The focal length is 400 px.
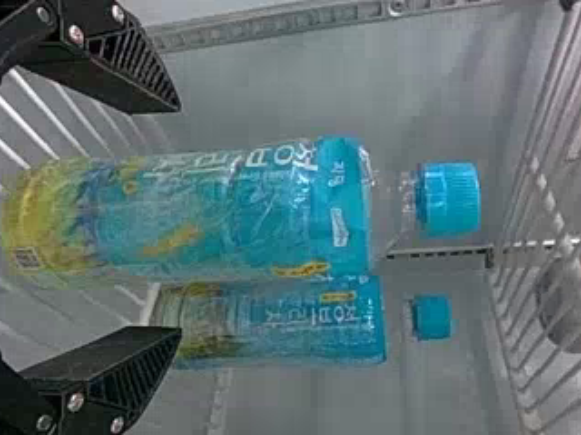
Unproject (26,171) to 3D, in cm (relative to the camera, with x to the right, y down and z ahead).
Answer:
(-12.1, -2.1, 19.0)

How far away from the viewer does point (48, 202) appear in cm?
17.3

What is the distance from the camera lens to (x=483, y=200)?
355mm

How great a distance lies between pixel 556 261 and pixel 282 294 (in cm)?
18.3

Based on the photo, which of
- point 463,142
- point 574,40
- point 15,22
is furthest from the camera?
point 463,142

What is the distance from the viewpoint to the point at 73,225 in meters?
0.169

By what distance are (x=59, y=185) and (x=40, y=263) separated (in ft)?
0.113

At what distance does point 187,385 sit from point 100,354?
0.268 meters

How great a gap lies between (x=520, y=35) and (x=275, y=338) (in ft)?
0.809

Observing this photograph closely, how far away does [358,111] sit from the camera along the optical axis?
290 millimetres

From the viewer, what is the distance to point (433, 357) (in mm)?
393

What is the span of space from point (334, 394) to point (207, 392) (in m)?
0.127

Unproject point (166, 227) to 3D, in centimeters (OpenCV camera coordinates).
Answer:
(-4.9, 0.4, 16.0)

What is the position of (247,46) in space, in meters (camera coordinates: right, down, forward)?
(-0.027, -0.112, 0.258)

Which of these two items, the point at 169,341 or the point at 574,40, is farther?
the point at 574,40

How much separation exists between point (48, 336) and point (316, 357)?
15.2cm

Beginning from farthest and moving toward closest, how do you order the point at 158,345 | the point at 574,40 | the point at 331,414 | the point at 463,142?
the point at 331,414
the point at 463,142
the point at 574,40
the point at 158,345

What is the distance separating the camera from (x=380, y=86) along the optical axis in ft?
0.891

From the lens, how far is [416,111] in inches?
11.24

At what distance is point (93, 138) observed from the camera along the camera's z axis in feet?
0.812

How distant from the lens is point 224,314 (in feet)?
0.884

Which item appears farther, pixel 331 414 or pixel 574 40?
pixel 331 414

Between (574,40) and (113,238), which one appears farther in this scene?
(574,40)
